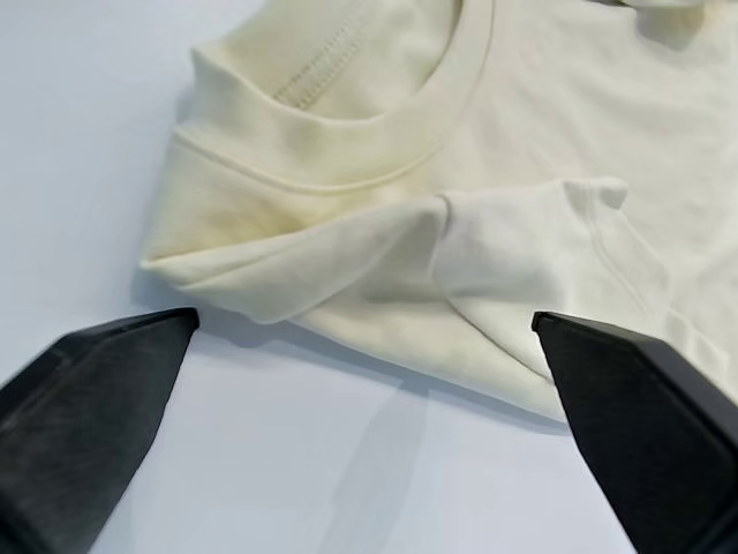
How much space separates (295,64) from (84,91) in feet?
0.180

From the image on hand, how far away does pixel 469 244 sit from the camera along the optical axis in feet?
0.346

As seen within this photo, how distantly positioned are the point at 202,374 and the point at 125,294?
0.029 meters

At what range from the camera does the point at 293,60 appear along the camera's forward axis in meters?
0.100

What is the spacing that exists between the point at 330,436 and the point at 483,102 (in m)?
0.127

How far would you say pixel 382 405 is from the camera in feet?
0.410

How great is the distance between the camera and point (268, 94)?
0.099m

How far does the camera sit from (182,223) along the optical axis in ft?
0.266

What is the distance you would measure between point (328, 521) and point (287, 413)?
0.038 meters

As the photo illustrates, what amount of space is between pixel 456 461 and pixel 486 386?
3.8 cm

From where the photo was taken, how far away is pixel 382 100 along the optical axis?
11.3 cm

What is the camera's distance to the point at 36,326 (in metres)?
0.084

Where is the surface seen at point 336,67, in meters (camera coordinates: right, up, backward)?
(-0.010, 0.069, -0.105)

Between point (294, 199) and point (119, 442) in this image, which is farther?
point (294, 199)

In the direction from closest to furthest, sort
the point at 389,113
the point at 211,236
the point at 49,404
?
the point at 49,404
the point at 211,236
the point at 389,113

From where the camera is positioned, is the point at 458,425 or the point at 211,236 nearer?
the point at 211,236

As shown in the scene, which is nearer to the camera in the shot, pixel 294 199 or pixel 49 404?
pixel 49 404

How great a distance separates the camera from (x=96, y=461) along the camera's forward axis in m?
0.063

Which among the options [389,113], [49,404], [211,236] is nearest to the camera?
[49,404]

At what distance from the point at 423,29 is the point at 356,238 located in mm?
85

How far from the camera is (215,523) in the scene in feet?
0.317

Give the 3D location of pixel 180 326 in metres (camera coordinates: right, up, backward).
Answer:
(-0.044, -0.007, -0.083)

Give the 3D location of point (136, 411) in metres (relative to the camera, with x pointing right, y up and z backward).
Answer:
(-0.048, -0.024, -0.073)
